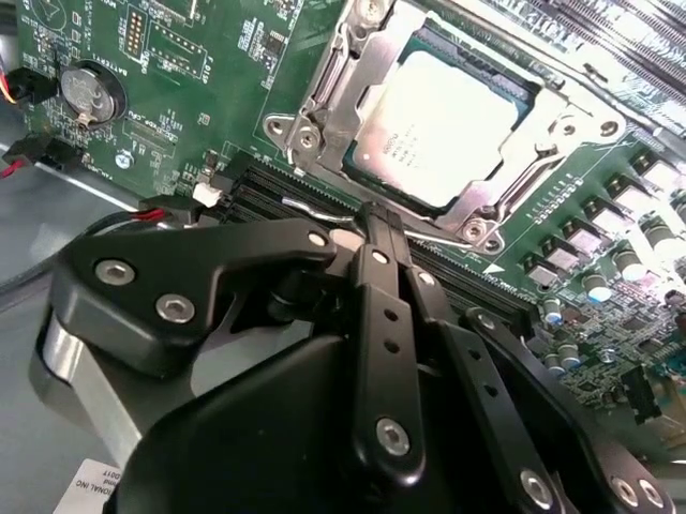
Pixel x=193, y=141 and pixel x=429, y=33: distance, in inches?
3.7 inches
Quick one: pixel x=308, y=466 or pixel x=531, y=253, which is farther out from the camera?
Pixel x=531, y=253 is further away.
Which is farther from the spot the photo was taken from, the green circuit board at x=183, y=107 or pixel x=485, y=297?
Pixel x=485, y=297 is the more distant one.
